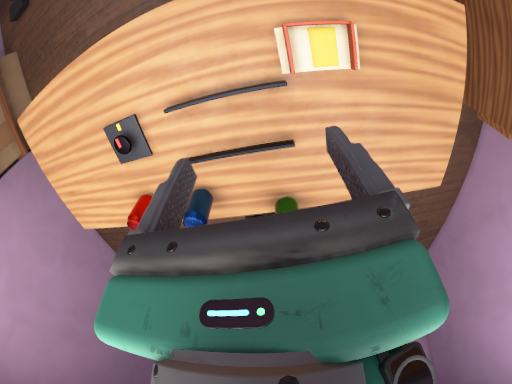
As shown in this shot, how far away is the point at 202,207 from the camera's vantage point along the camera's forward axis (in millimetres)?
508

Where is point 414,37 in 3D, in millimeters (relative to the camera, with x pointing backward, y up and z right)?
(-276, 348, 357)

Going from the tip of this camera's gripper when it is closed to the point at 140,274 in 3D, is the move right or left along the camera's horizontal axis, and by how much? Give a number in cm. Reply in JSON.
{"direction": "left", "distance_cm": 4.1}

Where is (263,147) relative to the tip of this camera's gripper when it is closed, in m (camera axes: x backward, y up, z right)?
(-0.312, 0.072, 0.016)

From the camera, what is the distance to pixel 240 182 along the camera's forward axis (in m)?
0.55

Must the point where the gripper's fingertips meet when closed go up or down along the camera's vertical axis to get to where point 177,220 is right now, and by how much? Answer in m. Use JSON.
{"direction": "down", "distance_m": 0.047}

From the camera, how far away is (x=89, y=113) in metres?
0.41

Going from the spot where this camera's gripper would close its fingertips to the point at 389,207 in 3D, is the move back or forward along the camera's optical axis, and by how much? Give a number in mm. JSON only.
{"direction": "back", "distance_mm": 93}

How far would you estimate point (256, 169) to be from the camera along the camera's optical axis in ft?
1.73

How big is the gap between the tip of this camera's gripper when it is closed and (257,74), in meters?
0.31

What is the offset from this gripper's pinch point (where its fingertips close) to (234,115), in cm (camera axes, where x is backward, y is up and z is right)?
(-28.7, 14.0, -4.8)

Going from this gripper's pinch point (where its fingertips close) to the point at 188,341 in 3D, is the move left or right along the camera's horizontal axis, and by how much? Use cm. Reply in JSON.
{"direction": "left", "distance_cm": 1.7}

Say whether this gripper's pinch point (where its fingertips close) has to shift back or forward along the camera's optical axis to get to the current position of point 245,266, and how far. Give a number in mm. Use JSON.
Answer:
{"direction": "back", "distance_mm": 95}

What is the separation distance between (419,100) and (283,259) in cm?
56.8

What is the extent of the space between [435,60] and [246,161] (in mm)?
564

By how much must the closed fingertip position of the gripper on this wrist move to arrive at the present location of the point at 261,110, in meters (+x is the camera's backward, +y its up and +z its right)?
(-0.278, 0.148, 0.011)

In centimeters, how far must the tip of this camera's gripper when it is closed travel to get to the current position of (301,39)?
32.9

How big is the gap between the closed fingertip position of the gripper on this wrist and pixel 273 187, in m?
0.41

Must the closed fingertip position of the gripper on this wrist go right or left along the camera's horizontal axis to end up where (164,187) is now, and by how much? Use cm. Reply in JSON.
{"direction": "left", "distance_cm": 5.9}

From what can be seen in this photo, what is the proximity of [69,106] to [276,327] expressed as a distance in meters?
0.70
